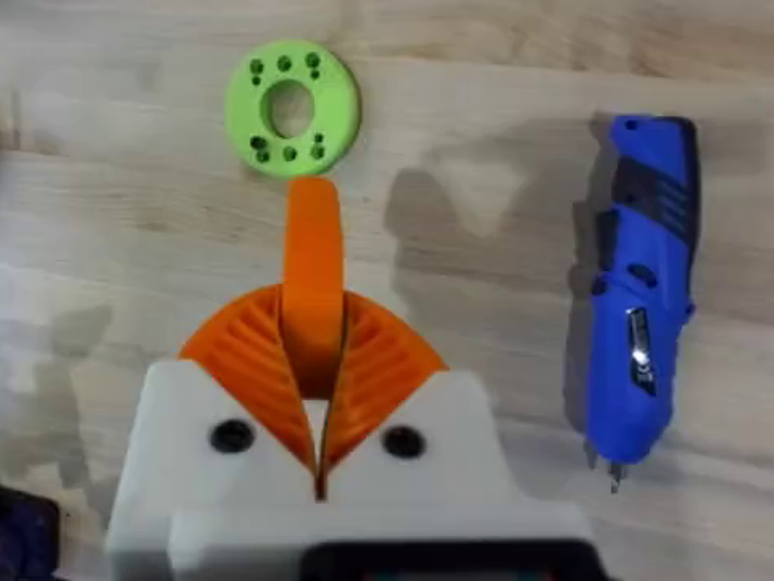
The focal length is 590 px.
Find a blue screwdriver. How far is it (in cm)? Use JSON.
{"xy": [647, 228], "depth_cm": 32.9}
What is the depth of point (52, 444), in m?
0.494
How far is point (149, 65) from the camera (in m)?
0.423
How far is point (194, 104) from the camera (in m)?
0.420
